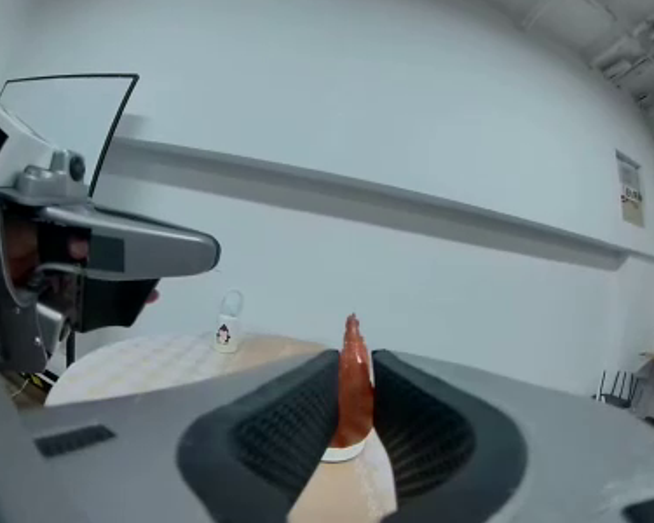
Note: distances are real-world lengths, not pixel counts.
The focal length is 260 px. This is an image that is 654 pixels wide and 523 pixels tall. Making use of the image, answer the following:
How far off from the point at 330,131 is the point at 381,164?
0.873 ft

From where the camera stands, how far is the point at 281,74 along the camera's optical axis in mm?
1046

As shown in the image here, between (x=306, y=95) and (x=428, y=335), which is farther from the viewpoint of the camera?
(x=428, y=335)

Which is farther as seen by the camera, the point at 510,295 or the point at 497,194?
the point at 510,295

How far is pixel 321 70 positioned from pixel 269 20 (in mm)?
461

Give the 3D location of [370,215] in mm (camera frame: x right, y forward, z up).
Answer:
(204, 1208, 216)

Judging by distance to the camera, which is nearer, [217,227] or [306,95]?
[306,95]

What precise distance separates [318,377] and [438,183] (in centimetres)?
115.2

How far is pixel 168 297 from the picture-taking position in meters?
1.183

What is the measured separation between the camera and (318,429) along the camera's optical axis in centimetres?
10.1

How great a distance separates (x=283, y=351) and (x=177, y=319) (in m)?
0.570

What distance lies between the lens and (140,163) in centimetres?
119.1

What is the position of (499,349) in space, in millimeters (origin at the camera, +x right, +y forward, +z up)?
(890, 1203, -490)

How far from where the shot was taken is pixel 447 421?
67 millimetres

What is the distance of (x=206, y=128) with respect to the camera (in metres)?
1.036

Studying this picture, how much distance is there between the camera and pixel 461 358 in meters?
1.199

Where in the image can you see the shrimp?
[354, 384]

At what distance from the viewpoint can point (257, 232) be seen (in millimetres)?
1197
